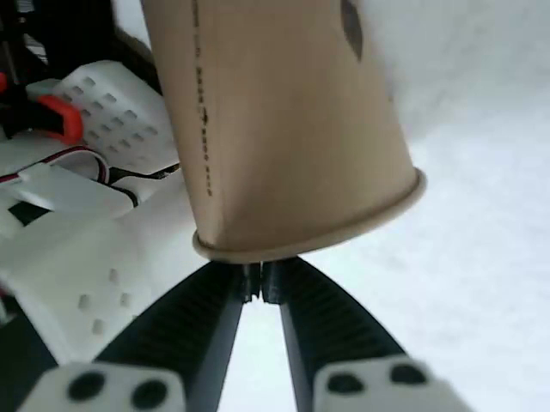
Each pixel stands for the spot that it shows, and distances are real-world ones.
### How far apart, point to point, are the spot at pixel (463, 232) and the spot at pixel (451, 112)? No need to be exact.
about 5 centimetres

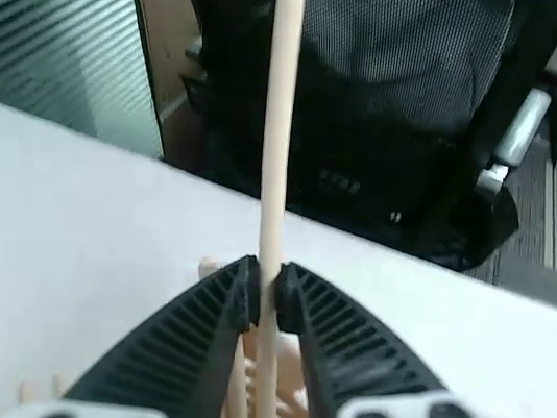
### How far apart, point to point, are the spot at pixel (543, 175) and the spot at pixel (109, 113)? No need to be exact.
about 129 centimetres

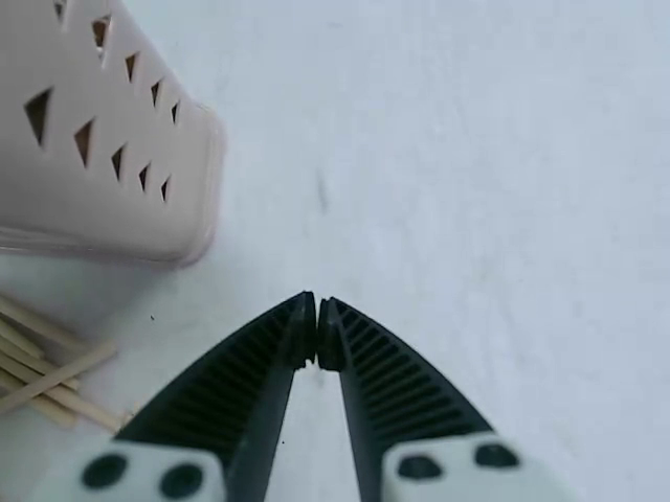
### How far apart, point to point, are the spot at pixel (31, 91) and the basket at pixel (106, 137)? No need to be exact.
about 3 centimetres

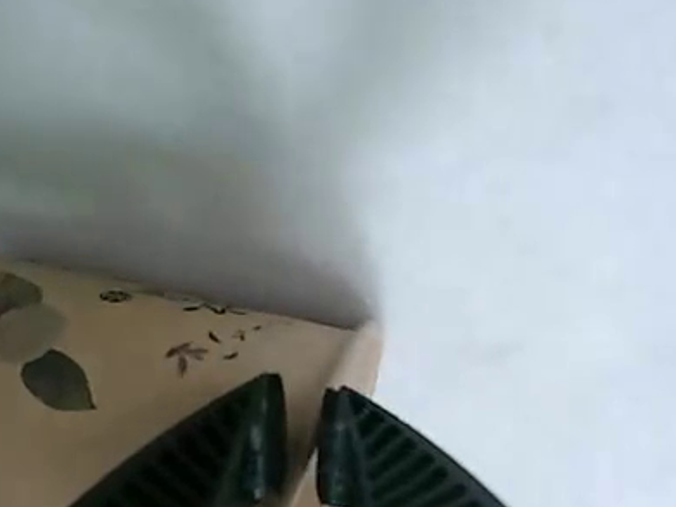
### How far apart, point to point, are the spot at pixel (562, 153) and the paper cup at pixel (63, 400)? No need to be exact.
about 10 centimetres

